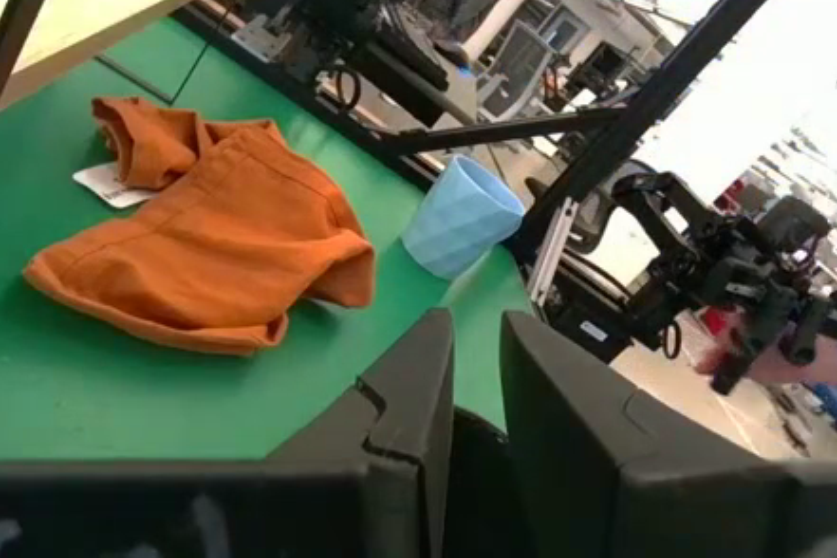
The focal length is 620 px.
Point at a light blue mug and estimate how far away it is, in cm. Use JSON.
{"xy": [469, 211], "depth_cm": 56.9}
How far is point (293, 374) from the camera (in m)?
0.357
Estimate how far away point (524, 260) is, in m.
0.785
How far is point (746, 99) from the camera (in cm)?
332.9
